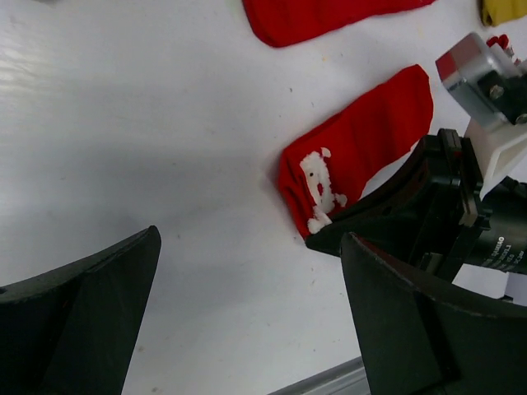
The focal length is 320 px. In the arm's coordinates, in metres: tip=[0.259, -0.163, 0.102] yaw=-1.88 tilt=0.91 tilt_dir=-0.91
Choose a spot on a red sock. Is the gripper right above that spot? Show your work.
Red sock: at (281, 22)
Going straight down, the gripper lands at: (177, 206)
Offset right in the image ≈ 0.075 m
Offset up in the image ≈ 0.128 m
Image right, in the arm's axes = (cos(yaw), sin(yaw)) = (cos(-1.88), sin(-1.88)) = (-0.304, -0.953)
Image up, in the arm's axes = (-sin(yaw), cos(yaw)) = (0.953, -0.304)
Move = offset right × image right + offset up × image up = 0.075 × (-0.304, -0.953) + 0.128 × (0.953, -0.304) = (0.099, -0.110) m
Goal = tip + move = (0.259, -0.163) + (0.099, -0.110) = (0.358, -0.273) m
Distance to move = √(0.099² + (-0.110)²) = 0.148 m
Lined up (within 0.02 m)? 0.148 ≥ 0.02, so no
